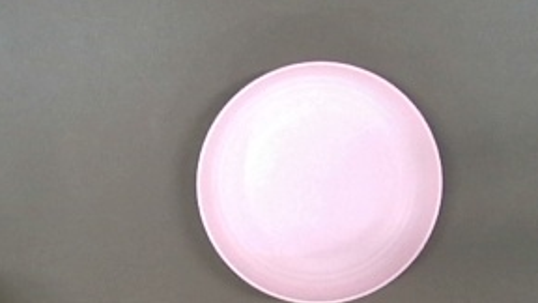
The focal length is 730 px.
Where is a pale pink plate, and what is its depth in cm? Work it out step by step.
Location: (322, 184)
Endpoints: (197, 183), (441, 183)
Size in the image = 441 - 197 = 244 px
Real size ≈ 20.2 cm
Distance = focal length * real size / size in the image = 730 * 20.2 / 244 = 60.4 cm
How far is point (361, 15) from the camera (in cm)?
59.9
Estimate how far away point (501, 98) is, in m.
0.608
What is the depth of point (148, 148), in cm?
61.8
